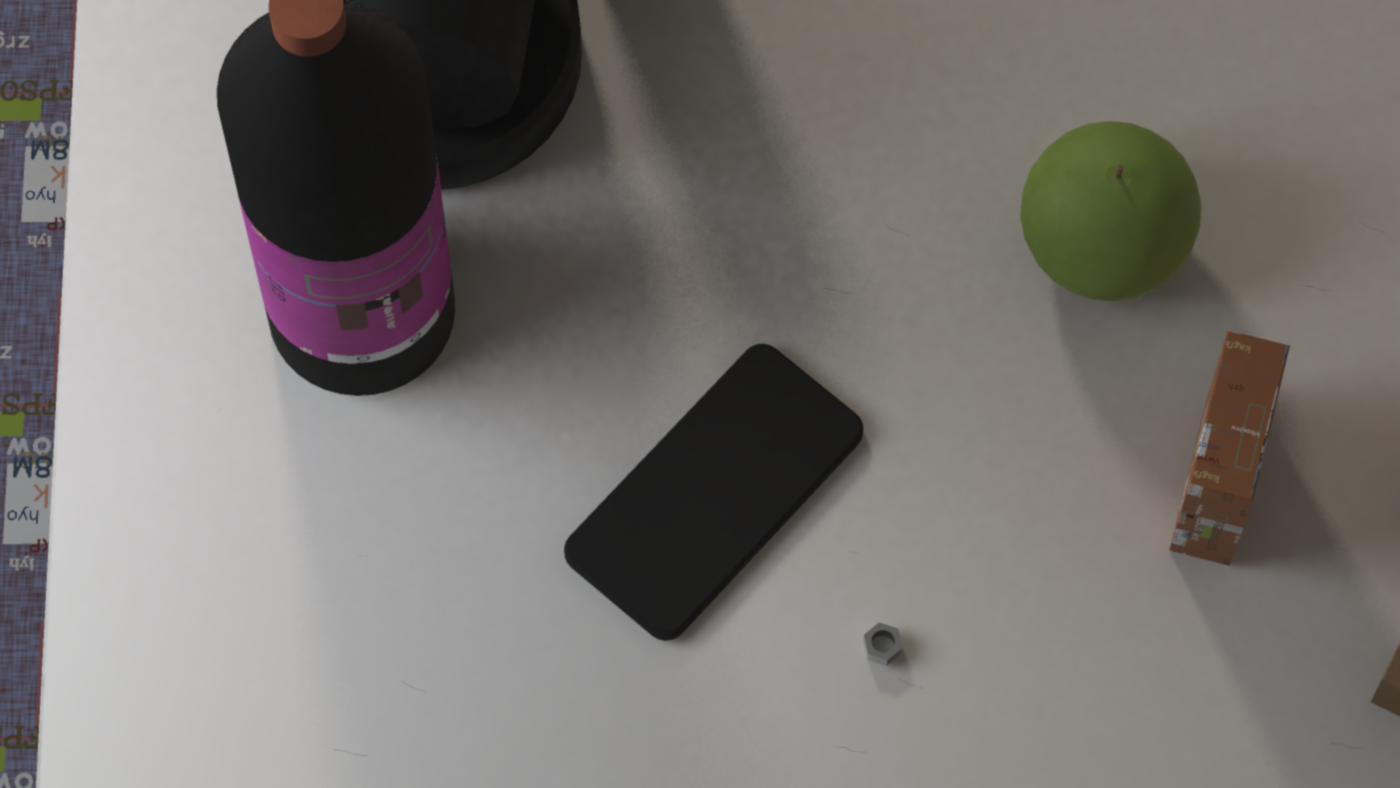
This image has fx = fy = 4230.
Question: Estimate the distance from the camera to the bottle at <340, 192>. A rough figure will do. Spell it out.
Answer: one hundred seventy-six centimetres

Question: Estimate the distance from the camera to the nut at <888, 633>. A rough figure will do. Spell it out.
Answer: one hundred ninety-two centimetres

Question: Estimate the distance from the camera to the box at <1229, 447>. A rough figure will do. Spell it out.
Answer: one hundred eighty-seven centimetres

Question: Estimate the distance from the camera to the phone at <713, 491>. A rough figure will do. Spell it out.
Answer: one hundred ninety-four centimetres

